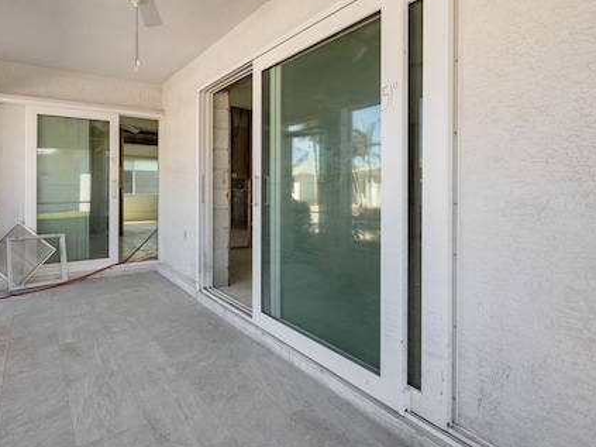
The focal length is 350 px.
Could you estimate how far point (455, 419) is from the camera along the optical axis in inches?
61.8

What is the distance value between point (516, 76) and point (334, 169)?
0.92 m

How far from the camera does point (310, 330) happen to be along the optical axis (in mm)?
2239

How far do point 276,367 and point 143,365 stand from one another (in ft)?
2.76

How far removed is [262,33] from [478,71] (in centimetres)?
177

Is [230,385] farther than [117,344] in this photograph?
No

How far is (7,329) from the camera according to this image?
2499 millimetres

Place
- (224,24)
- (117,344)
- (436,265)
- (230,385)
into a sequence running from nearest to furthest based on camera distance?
1. (436,265)
2. (230,385)
3. (117,344)
4. (224,24)

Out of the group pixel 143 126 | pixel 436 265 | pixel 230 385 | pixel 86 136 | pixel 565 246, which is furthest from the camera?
pixel 143 126

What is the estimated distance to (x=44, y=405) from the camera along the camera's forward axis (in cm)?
167

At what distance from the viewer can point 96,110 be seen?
4.02 meters

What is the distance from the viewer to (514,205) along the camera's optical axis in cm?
137

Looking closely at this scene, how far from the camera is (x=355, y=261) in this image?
76.2 inches

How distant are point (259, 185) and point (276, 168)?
0.20 m

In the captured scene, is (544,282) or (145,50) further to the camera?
(145,50)

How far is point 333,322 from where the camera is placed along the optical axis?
2096mm

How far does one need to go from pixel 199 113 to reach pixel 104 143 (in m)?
1.70

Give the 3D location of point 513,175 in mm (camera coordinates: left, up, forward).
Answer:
(-776, 182, 1361)

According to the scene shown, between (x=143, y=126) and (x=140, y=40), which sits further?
(x=143, y=126)

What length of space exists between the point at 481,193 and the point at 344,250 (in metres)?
0.77

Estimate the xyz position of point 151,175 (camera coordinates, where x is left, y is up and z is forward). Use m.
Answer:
(4.42, 1.45, 9.85)

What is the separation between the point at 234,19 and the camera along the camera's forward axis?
2762mm

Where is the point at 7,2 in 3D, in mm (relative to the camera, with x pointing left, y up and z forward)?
(2220, 1691, 2347)
